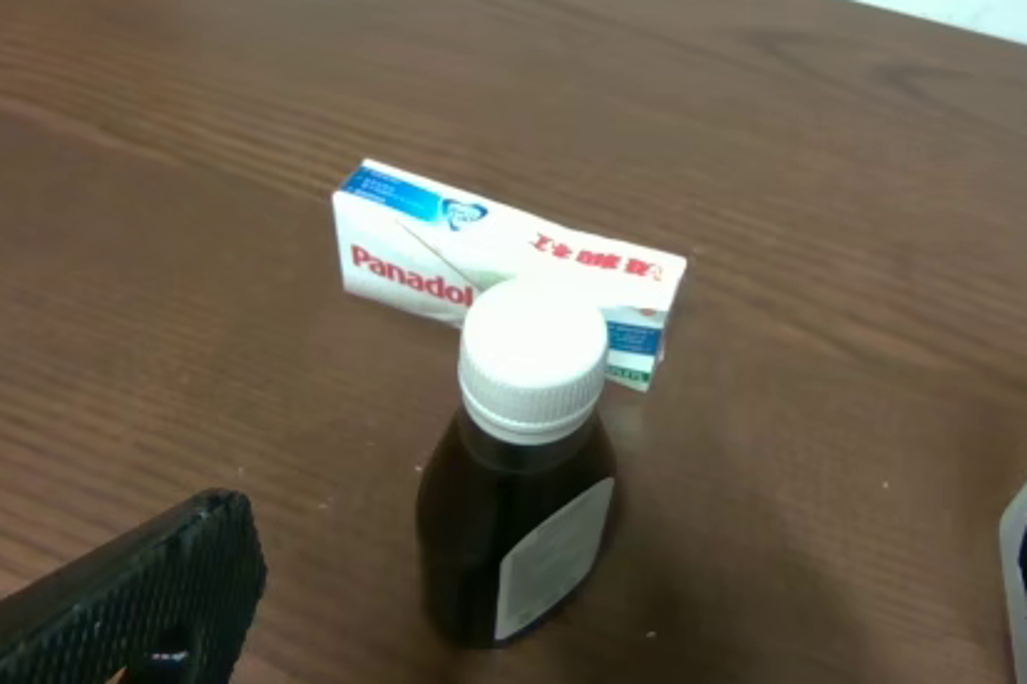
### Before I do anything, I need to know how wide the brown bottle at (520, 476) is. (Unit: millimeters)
roughly 44 mm

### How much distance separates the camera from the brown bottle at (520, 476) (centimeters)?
roughly 17.1 cm

